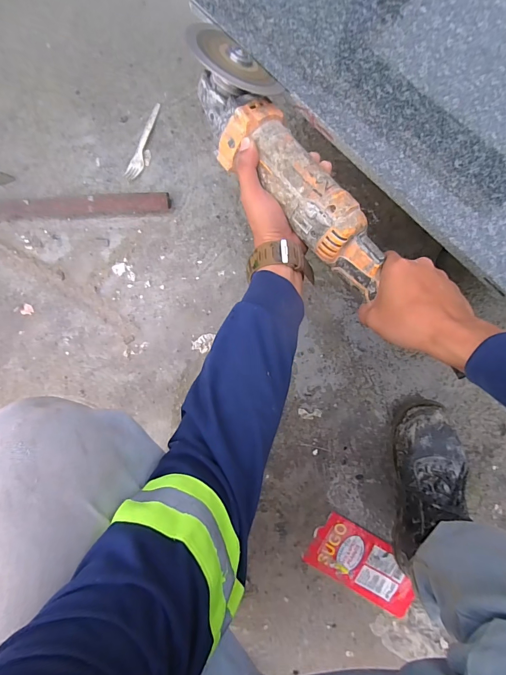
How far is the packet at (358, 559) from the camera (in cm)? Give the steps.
Endpoints: (313, 536), (415, 598)
Actual span ≈ 20.4 cm
Span in pixels = sqrt((415 - 313)^2 + (598 - 536)^2) = 119 px
Focal length ≈ 350 px
Distance from the camera = focal length * actual span / span in pixels = 350 * 20.4 / 119 = 60.0 cm
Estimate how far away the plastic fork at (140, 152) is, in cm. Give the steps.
Endpoints: (160, 105), (128, 180)
Actual span ≈ 14.7 cm
Span in pixels = sqrt((160 - 128)^2 + (180 - 105)^2) = 82 px
Distance from the camera = focal length * actual span / span in pixels = 350 * 14.7 / 82 = 62.7 cm
